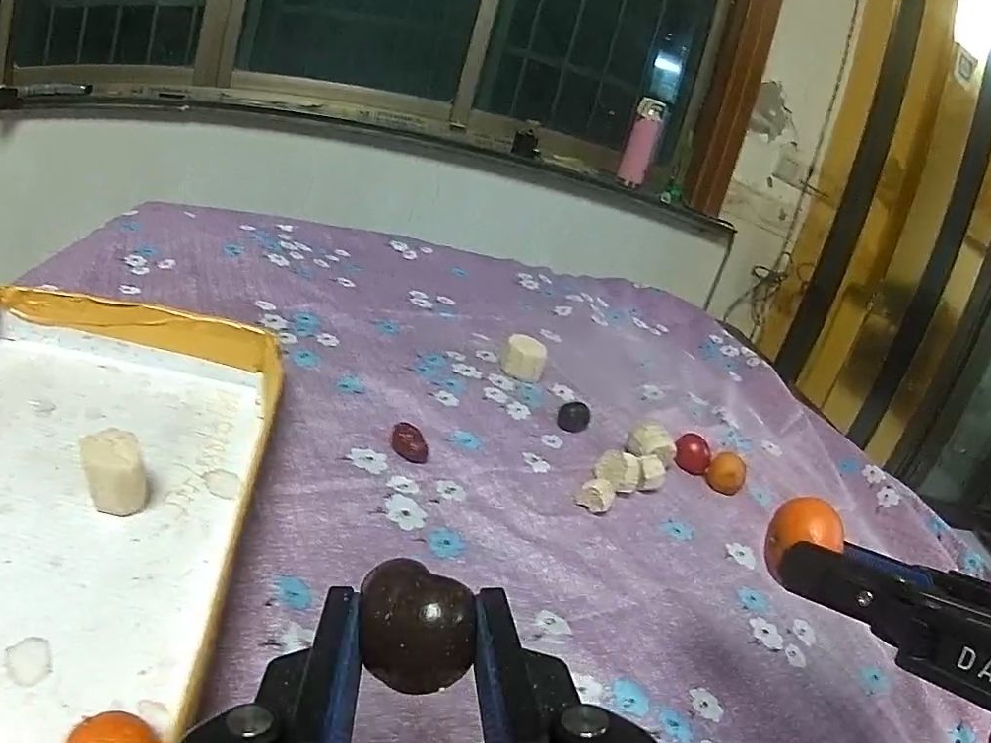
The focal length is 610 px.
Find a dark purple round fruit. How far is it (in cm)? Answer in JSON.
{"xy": [419, 637], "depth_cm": 11.0}
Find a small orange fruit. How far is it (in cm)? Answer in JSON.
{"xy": [113, 738], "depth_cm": 14.9}
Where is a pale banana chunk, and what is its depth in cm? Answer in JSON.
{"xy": [113, 472], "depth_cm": 24.8}
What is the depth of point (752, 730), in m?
0.234
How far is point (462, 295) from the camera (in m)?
0.636
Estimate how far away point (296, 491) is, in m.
0.314
